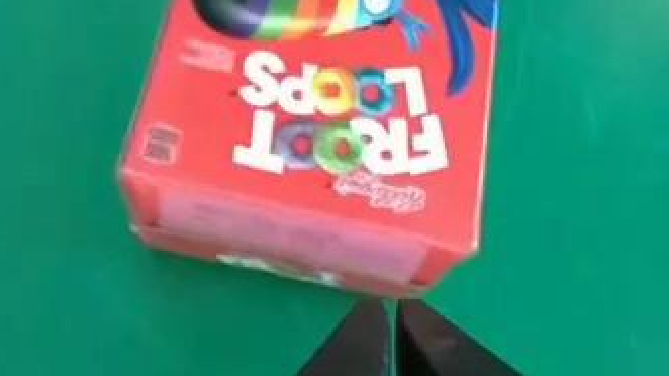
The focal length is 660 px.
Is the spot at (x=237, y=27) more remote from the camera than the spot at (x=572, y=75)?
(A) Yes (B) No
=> (B)
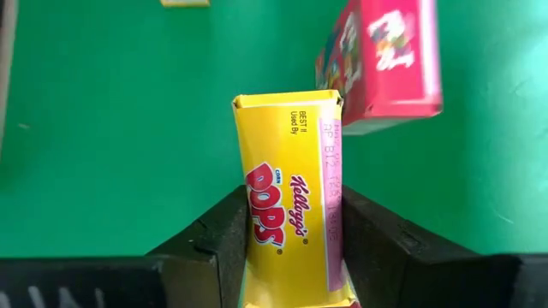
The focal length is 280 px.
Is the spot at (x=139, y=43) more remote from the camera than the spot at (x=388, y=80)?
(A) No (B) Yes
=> (B)
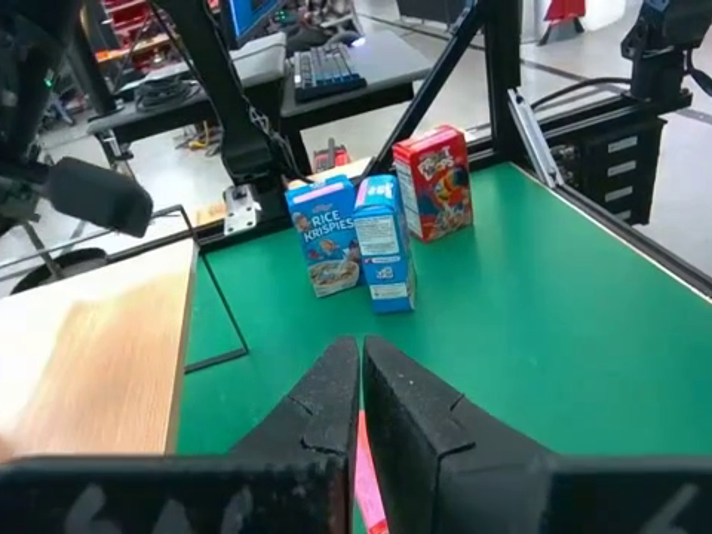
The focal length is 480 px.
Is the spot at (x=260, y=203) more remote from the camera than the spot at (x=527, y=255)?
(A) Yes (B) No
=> (A)
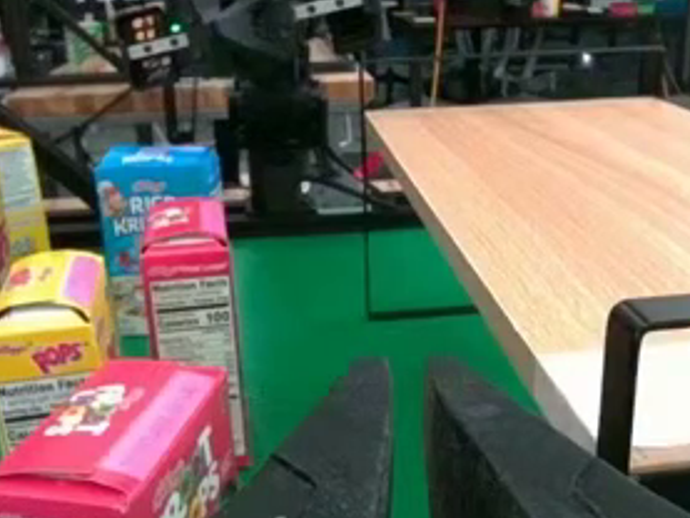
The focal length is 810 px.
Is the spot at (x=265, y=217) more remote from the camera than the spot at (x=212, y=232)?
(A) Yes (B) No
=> (A)
